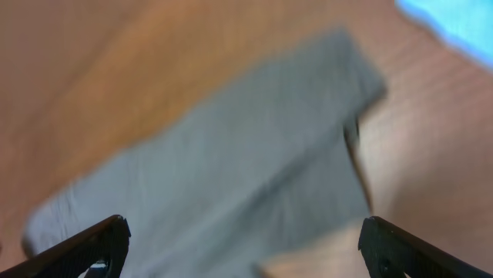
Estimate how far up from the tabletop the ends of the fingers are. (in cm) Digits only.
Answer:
14.6
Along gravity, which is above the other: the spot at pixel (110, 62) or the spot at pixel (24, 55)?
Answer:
spot at pixel (24, 55)
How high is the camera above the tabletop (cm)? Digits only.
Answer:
23.2
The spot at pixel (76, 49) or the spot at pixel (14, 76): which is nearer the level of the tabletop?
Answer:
spot at pixel (76, 49)
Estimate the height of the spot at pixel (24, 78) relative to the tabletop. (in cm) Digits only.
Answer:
5.0
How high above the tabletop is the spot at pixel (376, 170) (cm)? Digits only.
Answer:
0.0
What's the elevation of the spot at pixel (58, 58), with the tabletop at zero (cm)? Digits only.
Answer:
3.8
